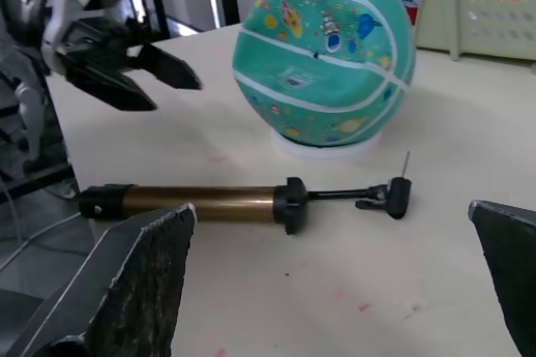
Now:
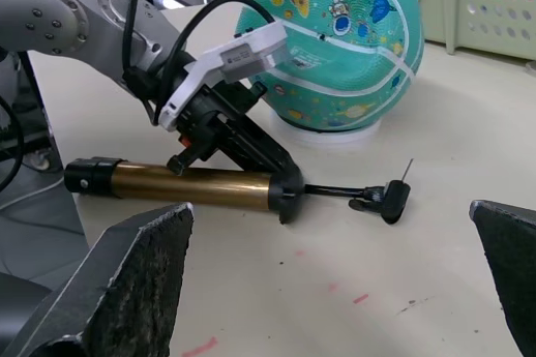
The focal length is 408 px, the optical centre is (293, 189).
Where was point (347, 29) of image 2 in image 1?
[338, 46]
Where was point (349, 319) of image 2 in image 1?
[352, 326]
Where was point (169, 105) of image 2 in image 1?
moved
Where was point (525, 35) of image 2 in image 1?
[528, 37]
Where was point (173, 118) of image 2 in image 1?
moved
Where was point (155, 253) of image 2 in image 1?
on the gripper
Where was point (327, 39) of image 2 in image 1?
[320, 57]
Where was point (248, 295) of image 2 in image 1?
[254, 307]
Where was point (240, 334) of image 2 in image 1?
[246, 345]
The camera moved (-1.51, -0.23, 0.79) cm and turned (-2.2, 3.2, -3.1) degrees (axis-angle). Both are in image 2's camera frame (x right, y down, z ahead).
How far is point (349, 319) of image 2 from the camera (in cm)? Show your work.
In image 1: (352, 326)
Lens distortion: small
With the camera's turn undone = (352, 326) rotated by (2.2, -3.2, 3.1) degrees = (321, 310)
Disparity in x = 321 - 349 = -28 px
Pixels from centre = 321 - 293 = 28 px
Depth = (focal length * move right - pixels from centre * move ahead) / disparity = (408 * (-1.51) - 28 * 0.79) / (-28) = (-616.08 - 22.12) / (-28) = -638.2 / (-28) = 22.8 cm
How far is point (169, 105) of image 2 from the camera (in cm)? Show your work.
In image 1: it moved, so can't triangulate
Depth by eye ~ 28.1 cm
